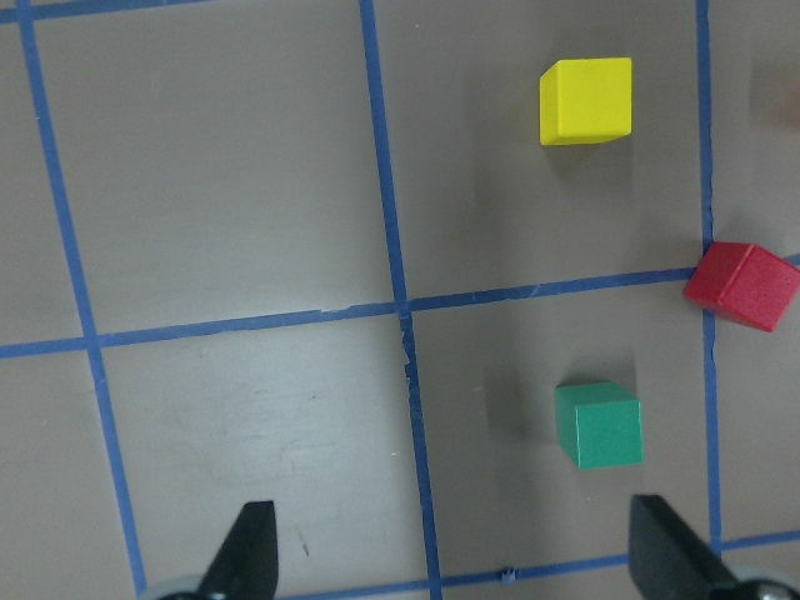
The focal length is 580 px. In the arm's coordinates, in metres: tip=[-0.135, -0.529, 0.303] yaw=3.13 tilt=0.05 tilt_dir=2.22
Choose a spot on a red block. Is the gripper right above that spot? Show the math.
Red block: at (745, 284)
Where the gripper would land: (407, 321)
Offset right in the image ≈ 0.238 m
Offset up in the image ≈ 0.032 m
Image right, in the arm's axes = (cos(yaw), sin(yaw)) = (cos(3.13), sin(3.13)) = (-1.000, 0.012)
Image up, in the arm's axes = (-sin(yaw), cos(yaw)) = (-0.012, -1.000)
Move = offset right × image right + offset up × image up = 0.238 × (-1.000, 0.012) + 0.032 × (-0.012, -1.000) = (-0.238, -0.029) m
Goal = tip + move = (-0.135, -0.529) + (-0.238, -0.029) = (-0.373, -0.558) m
Distance to move = √((-0.238)² + (-0.029)²) = 0.240 m
Lined up (within 0.02 m)? 0.240 ≥ 0.02, so no
